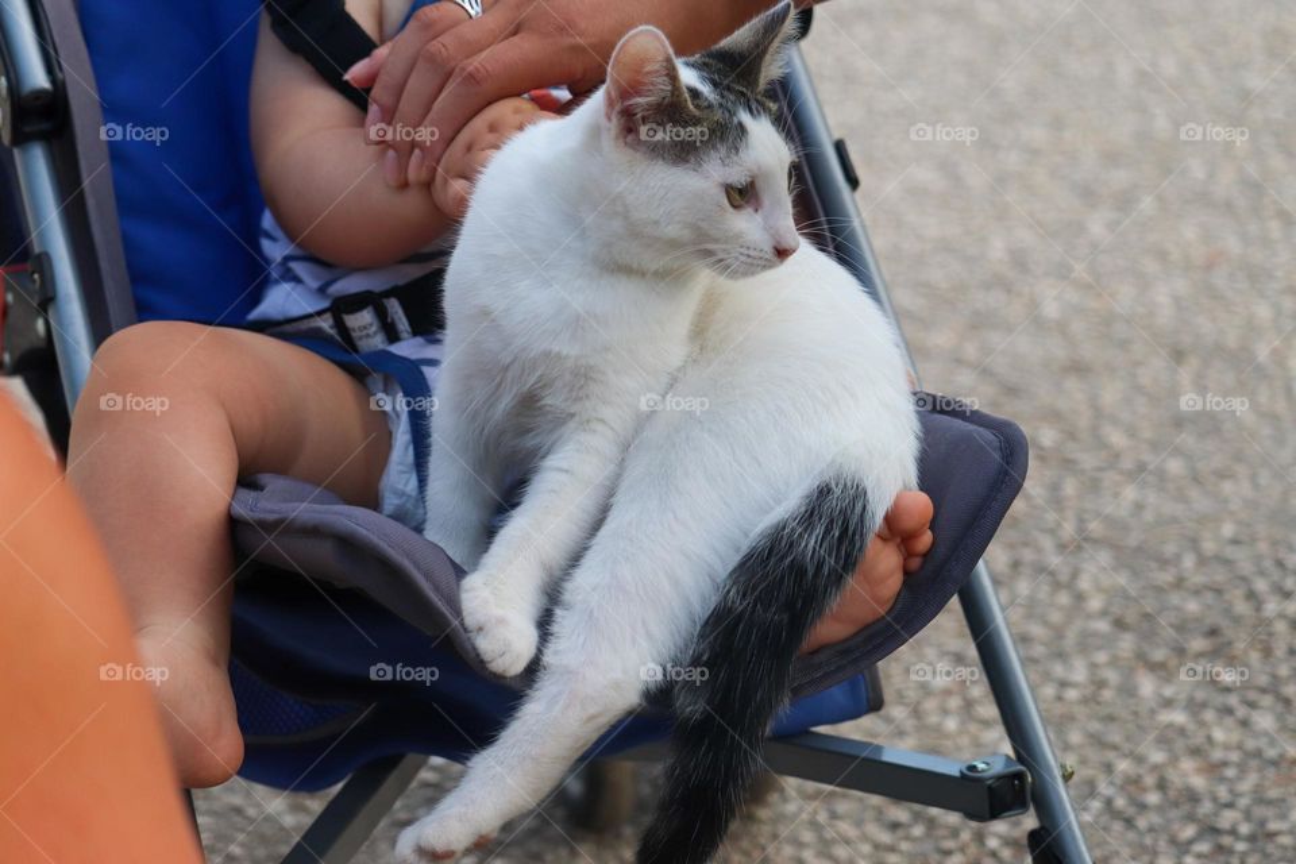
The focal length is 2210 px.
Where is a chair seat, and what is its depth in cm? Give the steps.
Pixel: (420, 670)
Endpoints: (231, 670), (992, 535)
Size in pixels = sqrt((992 - 231)^2 + (670 - 535)^2) = 773 px
True size: about 32.0 cm
Depth = focal length * true size / size in pixels = 2210 * 32.0 / 773 = 91.5 cm
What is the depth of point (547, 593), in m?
0.881
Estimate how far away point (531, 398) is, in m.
0.923
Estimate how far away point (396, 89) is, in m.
1.002
